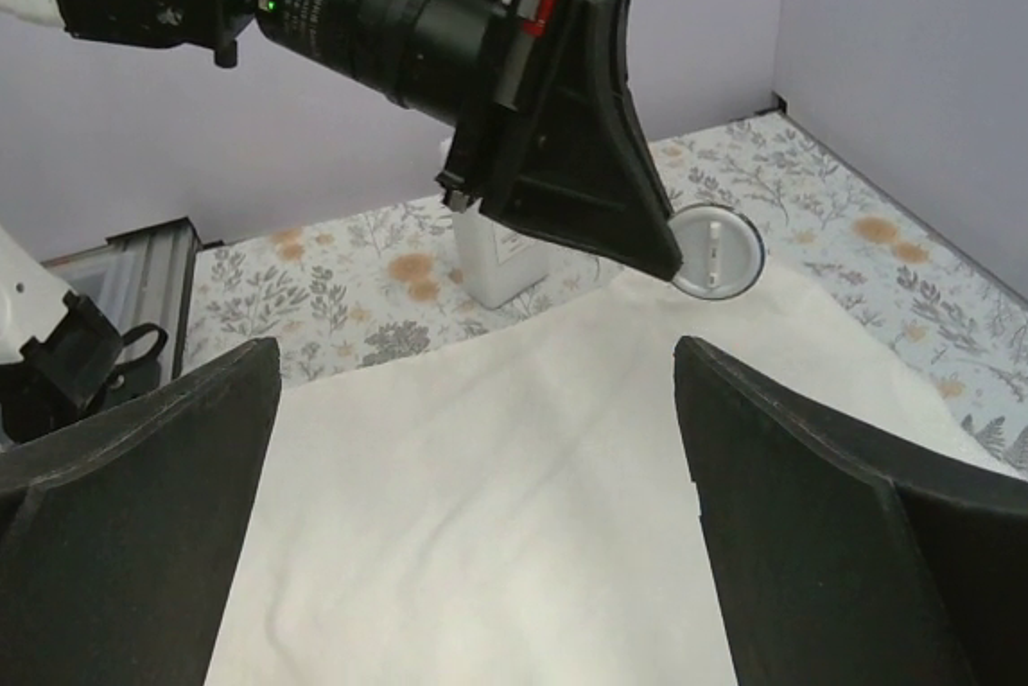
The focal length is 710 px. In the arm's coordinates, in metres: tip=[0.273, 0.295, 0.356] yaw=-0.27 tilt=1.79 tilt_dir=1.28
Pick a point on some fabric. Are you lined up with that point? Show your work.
Fabric: pixel (474, 512)
Going straight down, the gripper lands: below the picture
Error right in the picture ≈ -0.045 m
Error up in the picture ≈ 0.176 m
Picture right, in the arm's axes = (cos(yaw), sin(yaw)) = (cos(-0.27), sin(-0.27)) = (0.964, -0.267)
Picture up, in the arm's axes = (-sin(yaw), cos(yaw)) = (0.267, 0.964)
Move = error right × picture right + error up × picture up = -0.045 × (0.964, -0.267) + 0.176 × (0.267, 0.964) = (0.004, 0.182) m
Goal = tip + move = (0.273, 0.295) + (0.004, 0.182) = (0.277, 0.477) m
Distance to move = √(0.004² + 0.182²) = 0.182 m
Lined up (within 0.02 m)? 0.182 ≥ 0.02, so no
